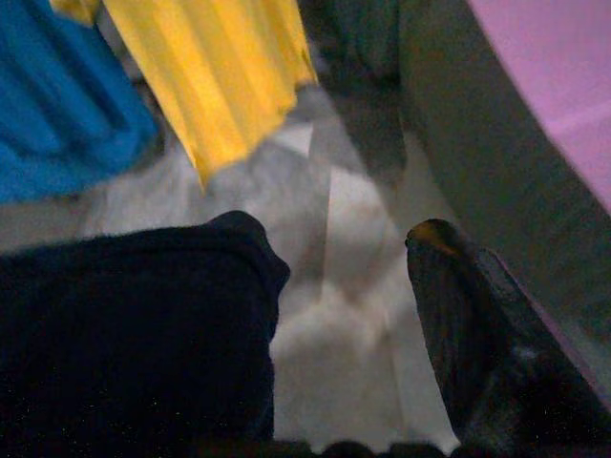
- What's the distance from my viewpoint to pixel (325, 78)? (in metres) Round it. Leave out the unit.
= 1.00
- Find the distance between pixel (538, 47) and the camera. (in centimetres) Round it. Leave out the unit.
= 39
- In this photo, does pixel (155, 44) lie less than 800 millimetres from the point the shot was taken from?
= Yes.
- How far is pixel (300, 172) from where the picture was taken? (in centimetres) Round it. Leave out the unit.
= 87
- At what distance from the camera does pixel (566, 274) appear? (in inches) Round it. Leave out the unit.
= 17
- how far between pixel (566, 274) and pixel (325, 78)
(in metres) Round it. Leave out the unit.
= 0.75
